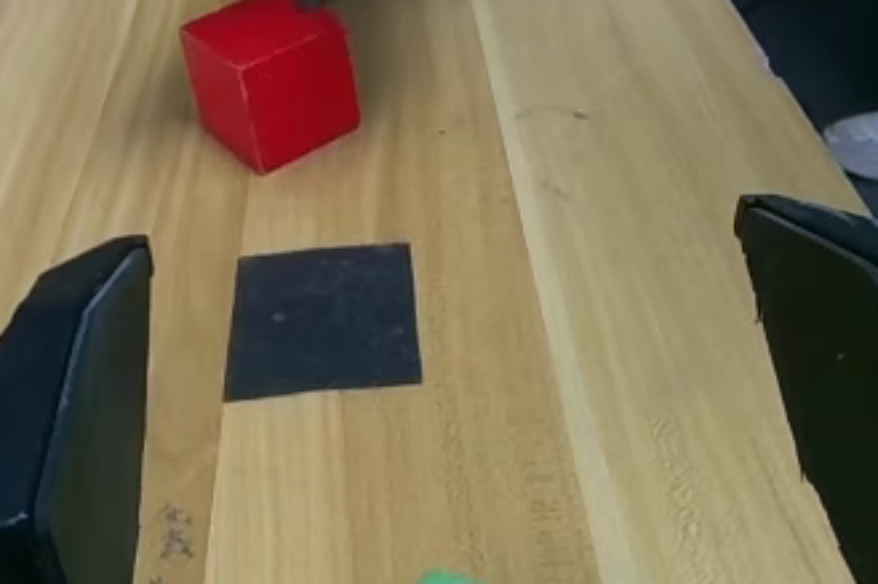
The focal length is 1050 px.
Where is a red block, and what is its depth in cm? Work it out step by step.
Pixel: (268, 60)
Edge pixels: (241, 0), (305, 153)
Size in pixels = sqrt((305 - 241)^2 + (153 - 0)^2) = 166 px
True size ≈ 5.3 cm
Depth = focal length * true size / size in pixels = 1050 * 5.3 / 166 = 33.5 cm
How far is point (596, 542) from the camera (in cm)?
21.2
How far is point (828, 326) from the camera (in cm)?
9.8
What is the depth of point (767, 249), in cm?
11.1
